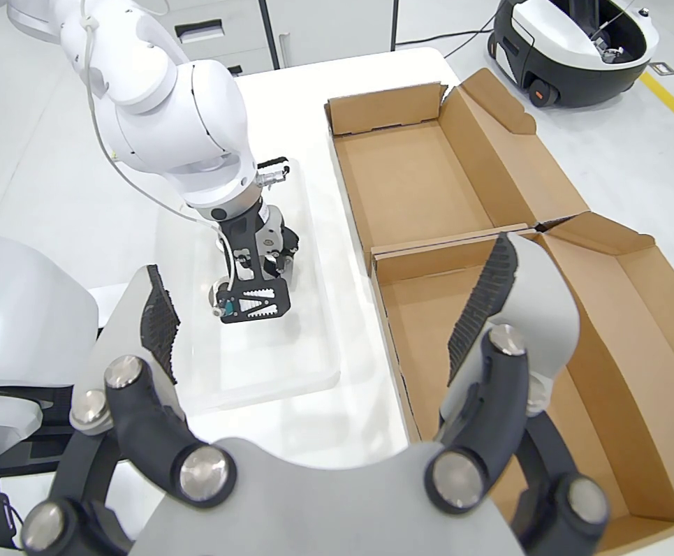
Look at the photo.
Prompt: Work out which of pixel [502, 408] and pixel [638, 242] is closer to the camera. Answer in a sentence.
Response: That would be pixel [502, 408].

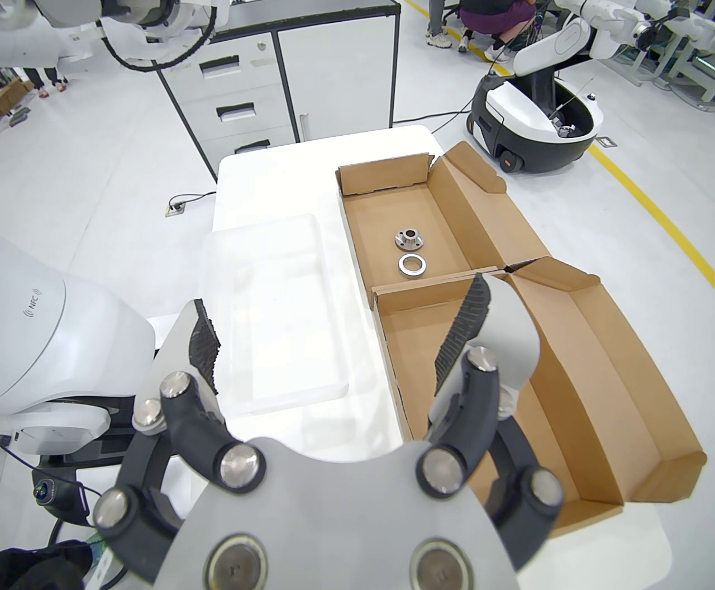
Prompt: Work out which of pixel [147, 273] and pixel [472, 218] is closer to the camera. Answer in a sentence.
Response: That would be pixel [472, 218].

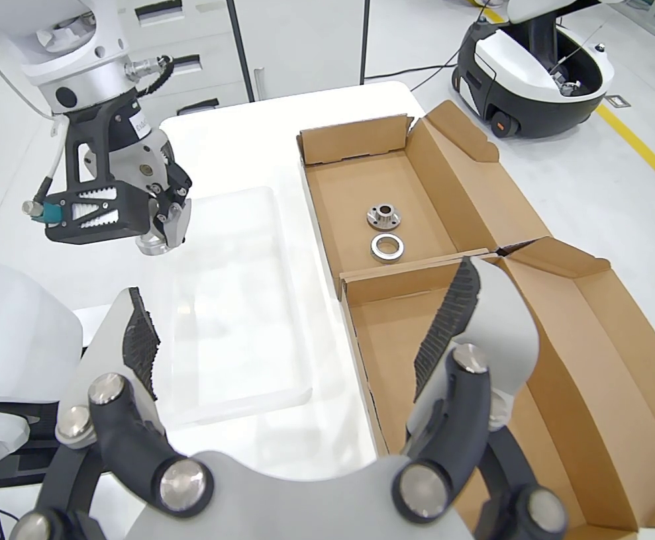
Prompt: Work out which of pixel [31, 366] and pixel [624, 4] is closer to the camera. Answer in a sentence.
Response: That would be pixel [31, 366].

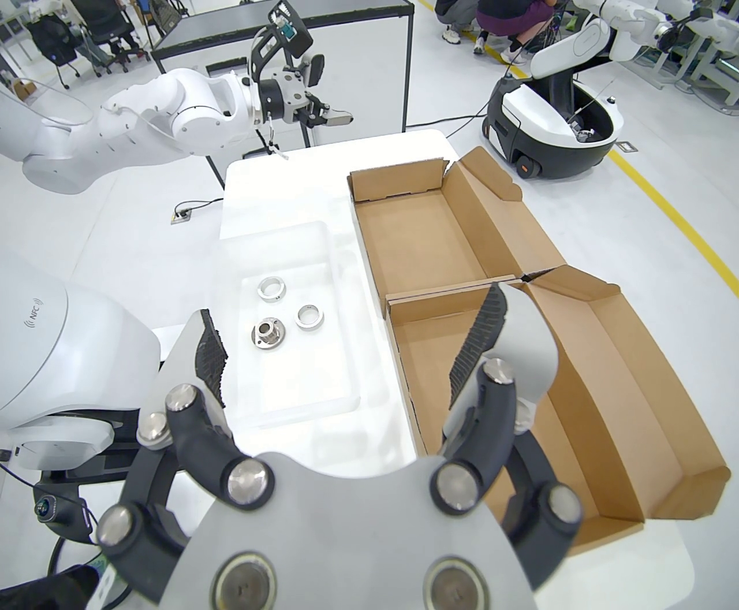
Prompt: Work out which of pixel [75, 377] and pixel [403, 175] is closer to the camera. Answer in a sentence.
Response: That would be pixel [75, 377].

